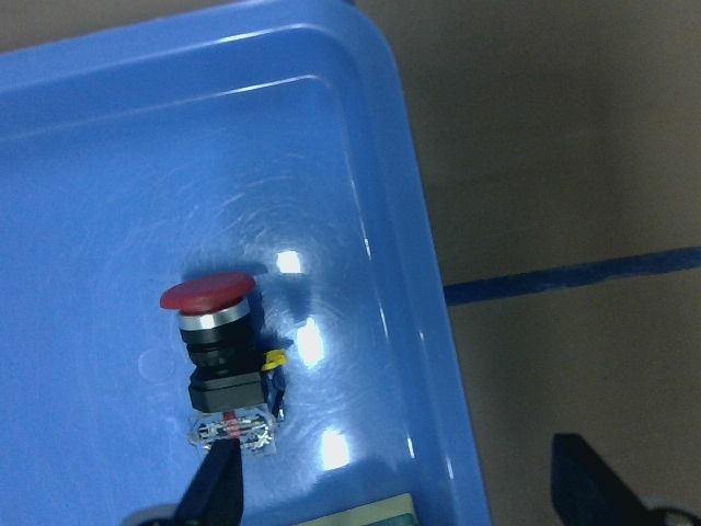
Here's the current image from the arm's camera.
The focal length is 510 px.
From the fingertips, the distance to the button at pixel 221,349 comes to 8.6 cm.
